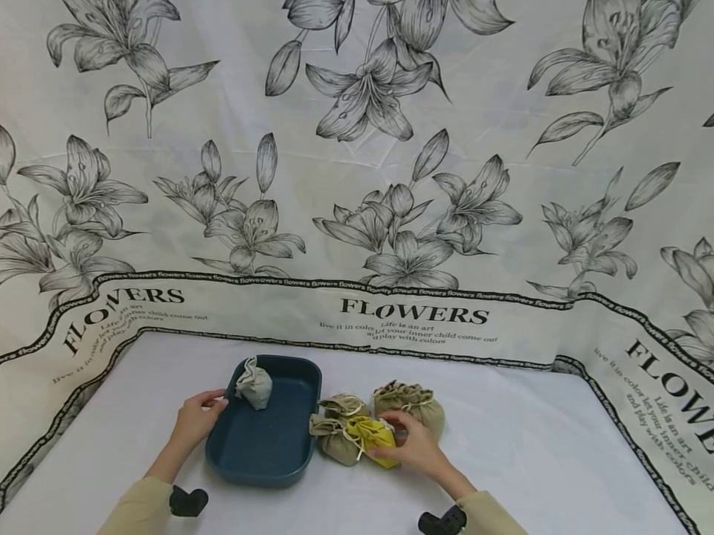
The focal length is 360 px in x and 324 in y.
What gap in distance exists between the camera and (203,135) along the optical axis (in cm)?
50.6

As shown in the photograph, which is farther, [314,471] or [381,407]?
[381,407]

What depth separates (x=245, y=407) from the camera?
0.652 metres

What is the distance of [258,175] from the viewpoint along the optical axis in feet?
1.789

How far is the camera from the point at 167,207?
572 mm

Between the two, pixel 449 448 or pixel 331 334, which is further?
pixel 331 334

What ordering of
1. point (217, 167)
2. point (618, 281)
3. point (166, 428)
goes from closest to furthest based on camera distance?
point (217, 167) < point (166, 428) < point (618, 281)

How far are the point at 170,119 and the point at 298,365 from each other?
1.686 feet

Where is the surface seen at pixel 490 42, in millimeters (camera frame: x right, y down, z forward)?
(161, -304, 453)

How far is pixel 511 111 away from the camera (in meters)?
0.506

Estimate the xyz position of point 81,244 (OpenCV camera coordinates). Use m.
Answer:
(-0.470, -0.044, 0.573)

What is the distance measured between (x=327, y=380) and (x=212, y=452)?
9.95 inches

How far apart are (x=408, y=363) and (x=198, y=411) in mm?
451

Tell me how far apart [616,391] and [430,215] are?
560 mm

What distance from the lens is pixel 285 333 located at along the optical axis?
0.780 meters

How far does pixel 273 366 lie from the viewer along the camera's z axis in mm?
681

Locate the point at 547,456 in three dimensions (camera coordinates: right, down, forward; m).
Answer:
(0.330, 0.366, 0.660)

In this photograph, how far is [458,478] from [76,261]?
2.310 ft

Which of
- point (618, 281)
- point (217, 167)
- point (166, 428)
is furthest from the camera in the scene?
point (618, 281)

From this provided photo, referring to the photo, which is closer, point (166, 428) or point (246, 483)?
point (246, 483)

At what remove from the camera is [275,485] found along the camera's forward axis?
1.800 ft

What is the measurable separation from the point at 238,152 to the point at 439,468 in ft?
1.912

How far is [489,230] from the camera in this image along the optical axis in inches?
24.72
